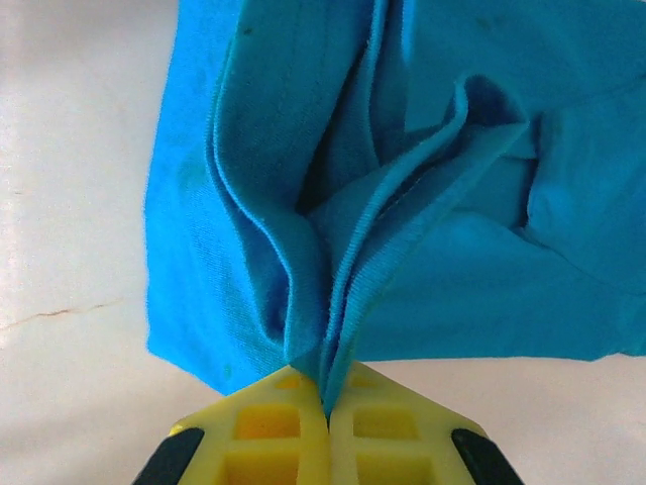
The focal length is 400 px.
**Question:** 10 cm: is pixel column 582, row 294 farther than that from the camera?
**Answer:** yes

**Question:** Check whether pixel column 499, row 169 lies at a greater depth than pixel column 34, row 212.
**Answer:** yes

**Question:** How far off is pixel column 644, row 268 from pixel column 34, row 212?
**Answer:** about 37.3 cm

**Question:** Along the viewing direction, how far away is pixel column 152, row 229?
**Answer:** about 18.1 cm

**Question:** Is pixel column 507, row 193 more than 14 cm from where the picture was taken?
**Answer:** yes

